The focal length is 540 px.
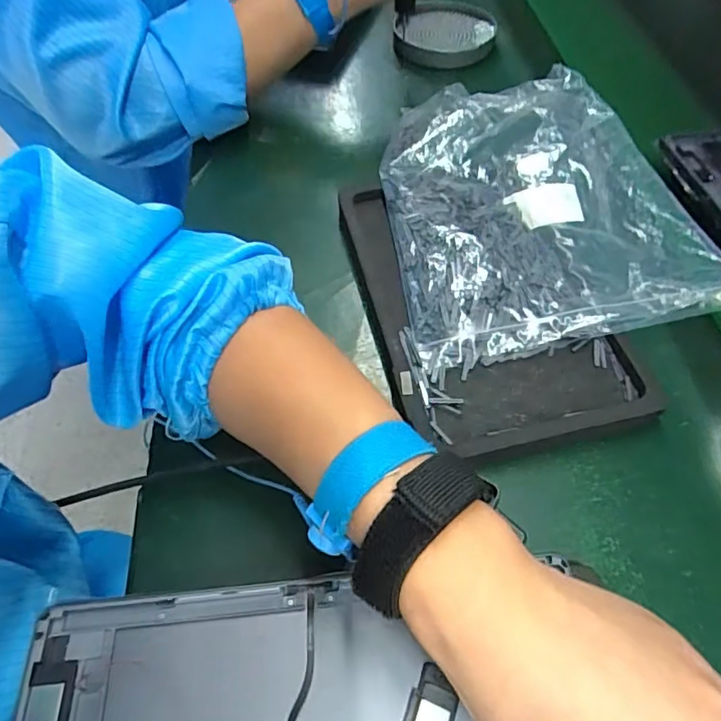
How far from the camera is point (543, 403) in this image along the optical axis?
0.335m

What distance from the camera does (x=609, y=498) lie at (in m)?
0.313

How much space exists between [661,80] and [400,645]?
1.303m

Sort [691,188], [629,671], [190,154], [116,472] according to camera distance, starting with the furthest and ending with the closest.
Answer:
[116,472]
[190,154]
[691,188]
[629,671]

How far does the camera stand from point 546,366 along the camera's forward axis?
1.143ft

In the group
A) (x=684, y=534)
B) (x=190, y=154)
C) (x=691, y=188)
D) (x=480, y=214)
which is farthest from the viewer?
(x=190, y=154)

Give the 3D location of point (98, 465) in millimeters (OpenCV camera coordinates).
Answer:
(-508, 203, 1062)

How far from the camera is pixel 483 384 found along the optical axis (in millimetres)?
343

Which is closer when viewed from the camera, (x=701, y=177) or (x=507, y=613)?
(x=507, y=613)

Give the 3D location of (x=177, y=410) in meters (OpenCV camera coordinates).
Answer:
(-0.087, 0.024, 0.259)

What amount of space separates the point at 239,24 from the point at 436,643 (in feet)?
1.594

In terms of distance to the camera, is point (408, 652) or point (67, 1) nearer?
point (408, 652)

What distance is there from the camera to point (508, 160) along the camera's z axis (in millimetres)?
454

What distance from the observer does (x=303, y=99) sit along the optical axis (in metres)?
0.546

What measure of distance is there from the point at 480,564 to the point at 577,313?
21.7 centimetres

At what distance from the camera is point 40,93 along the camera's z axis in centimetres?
45.2

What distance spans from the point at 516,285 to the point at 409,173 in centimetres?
13.8

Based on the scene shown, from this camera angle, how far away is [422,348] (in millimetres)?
356

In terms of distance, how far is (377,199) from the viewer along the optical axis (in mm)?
452

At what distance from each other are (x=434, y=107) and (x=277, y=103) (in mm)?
168

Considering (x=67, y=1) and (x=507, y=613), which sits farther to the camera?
(x=67, y=1)

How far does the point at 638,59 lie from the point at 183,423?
1.230 metres

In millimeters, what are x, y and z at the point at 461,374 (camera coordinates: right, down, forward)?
(66, 9, 345)
